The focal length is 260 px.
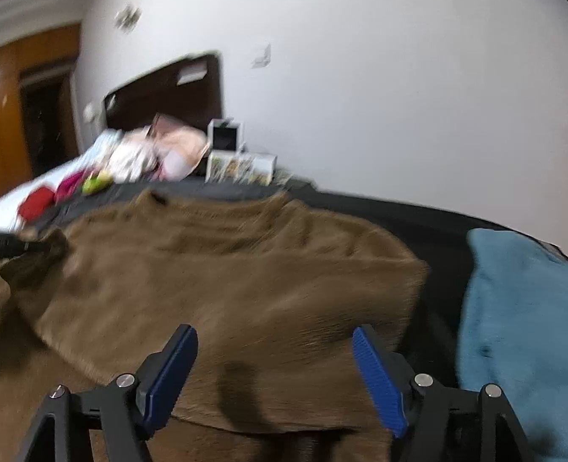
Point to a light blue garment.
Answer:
[525, 342]

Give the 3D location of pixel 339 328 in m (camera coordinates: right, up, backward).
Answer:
(0.038, -0.064, -0.165)

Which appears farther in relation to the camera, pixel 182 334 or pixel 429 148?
pixel 429 148

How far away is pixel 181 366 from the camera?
8.3 centimetres

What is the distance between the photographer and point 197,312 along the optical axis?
0.195 metres

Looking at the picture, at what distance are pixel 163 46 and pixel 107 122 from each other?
125.1cm

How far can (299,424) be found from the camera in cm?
10.9

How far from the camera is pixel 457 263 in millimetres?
277

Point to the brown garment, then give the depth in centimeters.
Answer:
[229,265], 24.6 centimeters

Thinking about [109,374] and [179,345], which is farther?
[109,374]

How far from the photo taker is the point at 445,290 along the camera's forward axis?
0.238m

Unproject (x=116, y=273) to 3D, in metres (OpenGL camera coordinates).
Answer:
(-0.182, -0.043, -0.241)

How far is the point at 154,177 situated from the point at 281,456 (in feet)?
4.378

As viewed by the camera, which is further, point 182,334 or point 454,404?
point 182,334

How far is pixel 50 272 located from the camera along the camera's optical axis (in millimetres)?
233

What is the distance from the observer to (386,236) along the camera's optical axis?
26.6 cm

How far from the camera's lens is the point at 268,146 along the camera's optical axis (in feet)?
3.722

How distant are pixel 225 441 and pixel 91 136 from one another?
3.678 metres

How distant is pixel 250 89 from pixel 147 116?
93.9 cm
